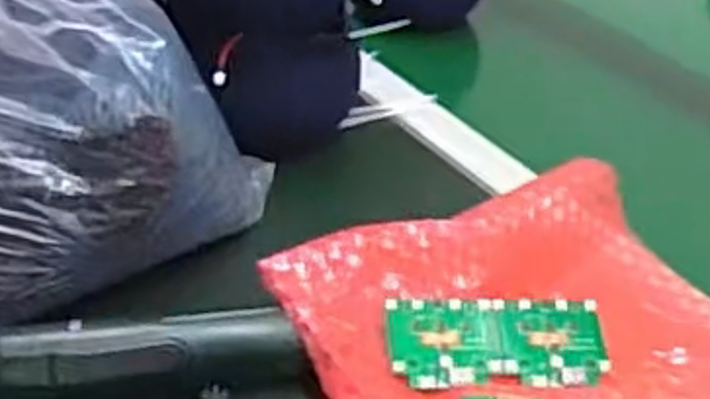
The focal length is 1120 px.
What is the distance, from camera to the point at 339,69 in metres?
0.796

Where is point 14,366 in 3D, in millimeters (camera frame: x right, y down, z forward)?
(-172, 85, 564)

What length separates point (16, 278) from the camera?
0.603 metres

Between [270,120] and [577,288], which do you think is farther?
[270,120]

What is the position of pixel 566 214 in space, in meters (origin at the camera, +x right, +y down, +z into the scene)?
(0.119, 0.008, 0.638)

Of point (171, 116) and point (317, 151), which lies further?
point (317, 151)

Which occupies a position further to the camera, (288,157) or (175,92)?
(288,157)

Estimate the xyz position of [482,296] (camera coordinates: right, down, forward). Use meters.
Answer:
(0.069, 0.053, 0.620)

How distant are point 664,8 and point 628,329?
2.624 feet

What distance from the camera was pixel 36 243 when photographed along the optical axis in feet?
1.983

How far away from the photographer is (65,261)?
610mm

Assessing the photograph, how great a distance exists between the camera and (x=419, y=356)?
1.938 ft

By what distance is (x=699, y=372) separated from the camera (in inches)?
21.33

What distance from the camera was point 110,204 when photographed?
1.992 ft

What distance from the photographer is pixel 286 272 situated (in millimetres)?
599

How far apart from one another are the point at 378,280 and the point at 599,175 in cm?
14.5

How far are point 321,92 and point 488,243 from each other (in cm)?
21.9

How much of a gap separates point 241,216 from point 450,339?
18.6 cm

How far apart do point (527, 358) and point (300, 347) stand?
0.120 meters

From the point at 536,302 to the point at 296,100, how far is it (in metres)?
0.244

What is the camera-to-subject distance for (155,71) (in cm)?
61.2
